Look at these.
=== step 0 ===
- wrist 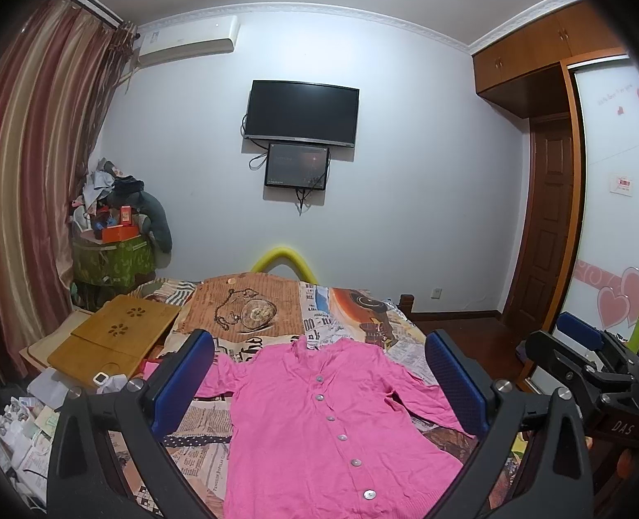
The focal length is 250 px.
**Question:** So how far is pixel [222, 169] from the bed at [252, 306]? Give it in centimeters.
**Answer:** 115 centimeters

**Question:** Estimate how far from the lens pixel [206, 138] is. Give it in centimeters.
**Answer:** 151 centimeters

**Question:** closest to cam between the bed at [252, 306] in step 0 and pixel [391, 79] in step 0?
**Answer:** The bed at [252, 306] in step 0

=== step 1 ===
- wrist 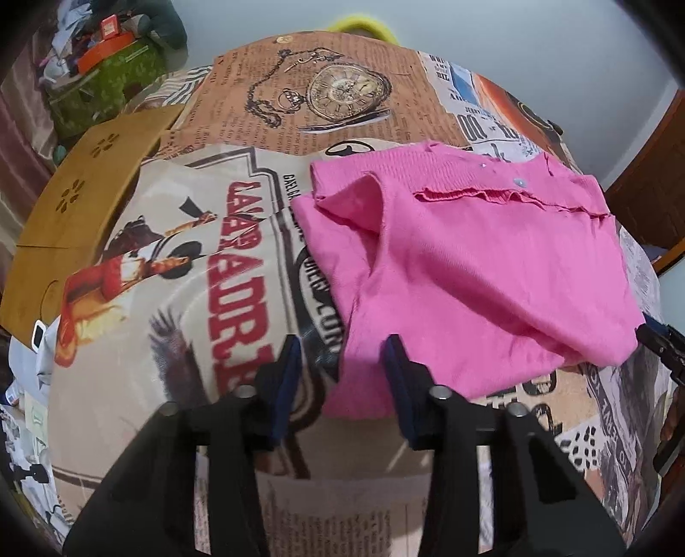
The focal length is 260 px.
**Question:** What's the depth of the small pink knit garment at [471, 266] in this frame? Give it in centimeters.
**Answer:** 13 centimeters

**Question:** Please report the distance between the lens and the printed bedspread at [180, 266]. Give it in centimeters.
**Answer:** 16 centimeters

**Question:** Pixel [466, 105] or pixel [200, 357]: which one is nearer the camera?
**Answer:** Pixel [200, 357]

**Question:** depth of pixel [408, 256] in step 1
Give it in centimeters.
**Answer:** 14 centimeters

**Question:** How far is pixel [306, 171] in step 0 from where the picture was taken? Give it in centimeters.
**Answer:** 158 centimeters

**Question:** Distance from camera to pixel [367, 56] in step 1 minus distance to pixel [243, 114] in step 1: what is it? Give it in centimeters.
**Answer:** 7 centimeters

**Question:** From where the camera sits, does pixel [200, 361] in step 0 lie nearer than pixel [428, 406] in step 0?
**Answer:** Yes

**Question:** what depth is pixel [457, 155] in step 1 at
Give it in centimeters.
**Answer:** 23 centimeters

